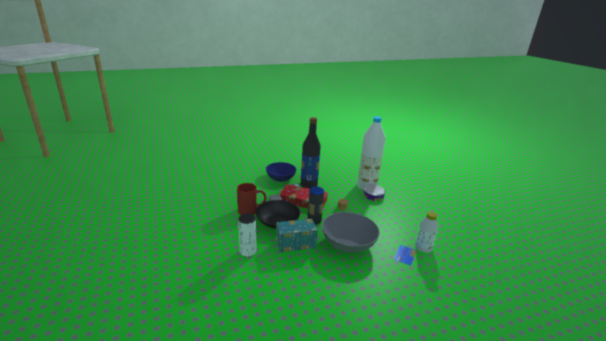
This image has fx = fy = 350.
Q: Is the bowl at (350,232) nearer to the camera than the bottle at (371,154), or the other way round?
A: The bowl is closer.
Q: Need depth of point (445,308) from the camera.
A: 3.2 ft from the camera.
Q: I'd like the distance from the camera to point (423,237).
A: Looks like 3.8 ft.
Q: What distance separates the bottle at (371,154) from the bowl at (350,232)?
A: It comes to 1.2 ft.
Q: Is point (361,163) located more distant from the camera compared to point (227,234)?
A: Yep.
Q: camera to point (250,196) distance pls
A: It's roughly 4.2 ft from the lens.
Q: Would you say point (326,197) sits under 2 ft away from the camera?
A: Nope.
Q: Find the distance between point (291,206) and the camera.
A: 4.3 ft or so.
